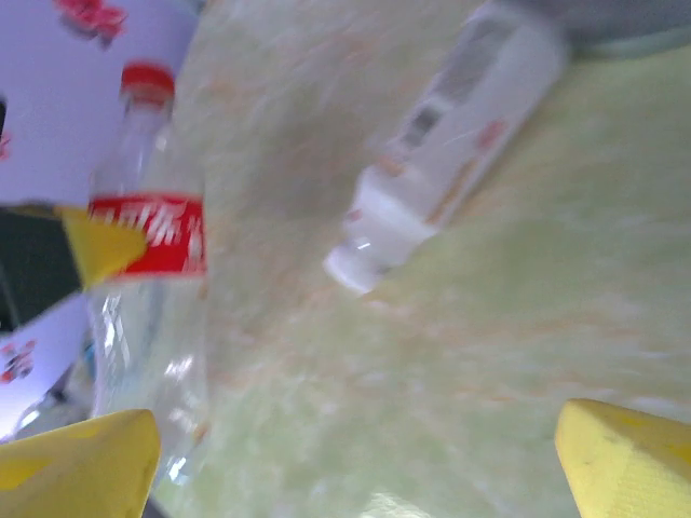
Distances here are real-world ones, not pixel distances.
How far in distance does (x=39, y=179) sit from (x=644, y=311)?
0.778 meters

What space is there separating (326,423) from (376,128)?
0.254m

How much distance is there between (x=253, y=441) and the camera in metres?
0.368

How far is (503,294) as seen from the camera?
0.267 meters

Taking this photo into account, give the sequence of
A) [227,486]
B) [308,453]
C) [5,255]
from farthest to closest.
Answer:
1. [227,486]
2. [308,453]
3. [5,255]

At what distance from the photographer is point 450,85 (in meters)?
0.254

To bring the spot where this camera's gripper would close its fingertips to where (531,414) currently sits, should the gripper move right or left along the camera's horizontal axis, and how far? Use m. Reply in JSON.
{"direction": "right", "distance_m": 0.103}

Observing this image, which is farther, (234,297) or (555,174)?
(234,297)

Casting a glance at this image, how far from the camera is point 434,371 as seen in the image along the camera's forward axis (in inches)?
11.09

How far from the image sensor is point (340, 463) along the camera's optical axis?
30.7 centimetres

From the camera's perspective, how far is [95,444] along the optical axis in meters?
0.074

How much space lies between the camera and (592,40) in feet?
0.858

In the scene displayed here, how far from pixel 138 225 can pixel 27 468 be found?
174 mm

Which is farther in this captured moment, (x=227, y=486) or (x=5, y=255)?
(x=227, y=486)

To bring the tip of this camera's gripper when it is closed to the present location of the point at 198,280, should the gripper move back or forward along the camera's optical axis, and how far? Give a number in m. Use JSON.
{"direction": "forward", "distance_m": 0.155}

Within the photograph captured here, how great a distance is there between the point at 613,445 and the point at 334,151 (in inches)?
14.31

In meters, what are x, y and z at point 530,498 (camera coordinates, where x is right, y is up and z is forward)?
(0.099, -0.130, 0.227)

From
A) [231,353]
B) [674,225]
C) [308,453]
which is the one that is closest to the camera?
[674,225]

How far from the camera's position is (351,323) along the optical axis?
33.6cm

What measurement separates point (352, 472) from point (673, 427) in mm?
262

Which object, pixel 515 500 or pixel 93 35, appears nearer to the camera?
pixel 515 500

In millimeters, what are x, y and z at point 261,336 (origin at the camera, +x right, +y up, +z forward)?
(-82, -72, 398)

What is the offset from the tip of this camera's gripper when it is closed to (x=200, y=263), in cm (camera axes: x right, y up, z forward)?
(-8.8, 3.4, 15.2)

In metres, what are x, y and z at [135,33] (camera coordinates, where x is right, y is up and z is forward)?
(-0.366, 0.388, 0.715)

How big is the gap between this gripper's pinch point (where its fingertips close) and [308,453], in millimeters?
263

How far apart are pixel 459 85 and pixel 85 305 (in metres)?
0.715

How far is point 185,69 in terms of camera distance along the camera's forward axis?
69.6 cm
